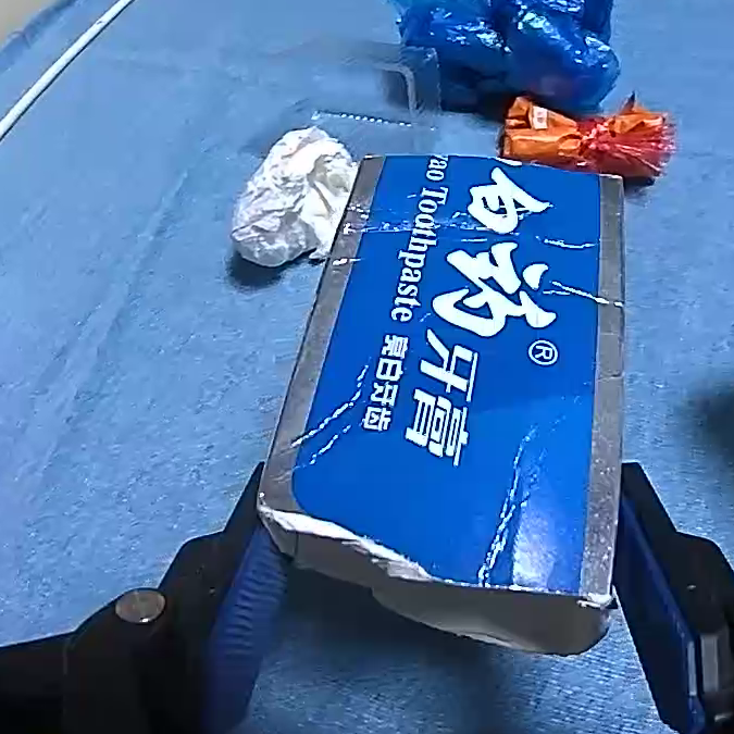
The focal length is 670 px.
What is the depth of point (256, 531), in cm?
9.5
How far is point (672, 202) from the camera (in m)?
0.266
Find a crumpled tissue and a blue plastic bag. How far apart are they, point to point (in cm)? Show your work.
Crumpled tissue: pixel (291, 198), depth ≈ 23.5 cm
Blue plastic bag: pixel (498, 27), depth ≈ 28.3 cm
Difference across the image ≈ 11.8 cm
Depth difference = 28.3 - 23.5 = 4.8 cm
Total distance = √(difference across the image² + depth difference²) = √(11.8² + 4.8²) = 12.7 cm
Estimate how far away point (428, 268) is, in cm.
12.0
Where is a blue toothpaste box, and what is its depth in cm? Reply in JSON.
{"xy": [456, 364], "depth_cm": 10.8}
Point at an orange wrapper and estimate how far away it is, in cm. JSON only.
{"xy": [585, 137], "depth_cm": 26.0}
